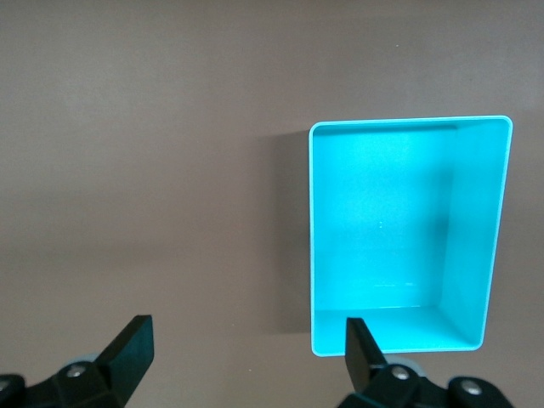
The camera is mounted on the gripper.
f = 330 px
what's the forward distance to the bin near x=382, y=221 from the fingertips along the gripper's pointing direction 35.2 centimetres
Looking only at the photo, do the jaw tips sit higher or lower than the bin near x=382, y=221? Lower
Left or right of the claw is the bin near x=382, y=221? Right
